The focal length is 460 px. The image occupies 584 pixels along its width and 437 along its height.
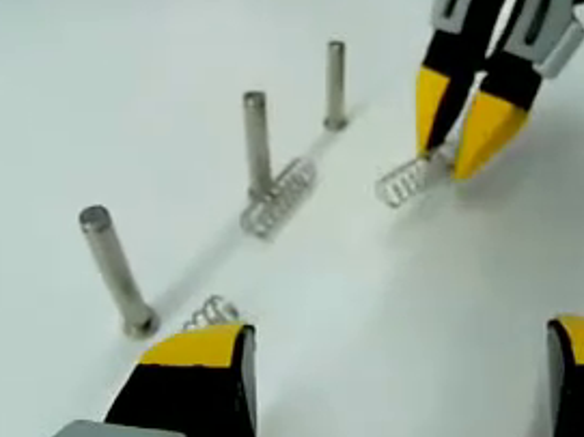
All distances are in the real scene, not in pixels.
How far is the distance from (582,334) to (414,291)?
0.346 ft

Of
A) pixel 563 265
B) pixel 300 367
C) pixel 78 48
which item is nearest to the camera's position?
pixel 300 367

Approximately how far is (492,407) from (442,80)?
15.4 centimetres

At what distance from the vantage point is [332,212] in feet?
0.77

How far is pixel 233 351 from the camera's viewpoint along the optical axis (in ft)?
0.35

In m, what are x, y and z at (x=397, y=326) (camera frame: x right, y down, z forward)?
(0.040, 0.044, 0.178)

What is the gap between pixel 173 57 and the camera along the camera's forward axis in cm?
40.9

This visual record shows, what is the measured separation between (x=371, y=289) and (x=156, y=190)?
0.13 meters

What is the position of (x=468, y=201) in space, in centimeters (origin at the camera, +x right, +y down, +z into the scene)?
(9.5, -0.7, 23.5)

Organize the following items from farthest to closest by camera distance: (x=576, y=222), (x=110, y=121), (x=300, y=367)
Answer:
1. (x=110, y=121)
2. (x=576, y=222)
3. (x=300, y=367)

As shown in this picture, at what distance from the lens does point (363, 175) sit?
258 millimetres

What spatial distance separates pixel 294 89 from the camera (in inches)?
13.65

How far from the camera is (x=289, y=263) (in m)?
0.21

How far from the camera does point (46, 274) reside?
0.20m

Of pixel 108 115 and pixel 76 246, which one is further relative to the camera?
pixel 108 115

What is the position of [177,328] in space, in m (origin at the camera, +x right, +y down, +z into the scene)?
(-0.048, 0.046, 0.182)

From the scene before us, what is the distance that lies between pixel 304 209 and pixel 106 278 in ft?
0.37

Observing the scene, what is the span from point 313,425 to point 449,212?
0.13 metres

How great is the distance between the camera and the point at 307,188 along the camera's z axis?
0.25m

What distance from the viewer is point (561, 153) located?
0.864ft

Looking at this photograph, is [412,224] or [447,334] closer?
[447,334]

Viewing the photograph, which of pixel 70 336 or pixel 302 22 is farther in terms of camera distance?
pixel 302 22

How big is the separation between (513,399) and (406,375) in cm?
4.1
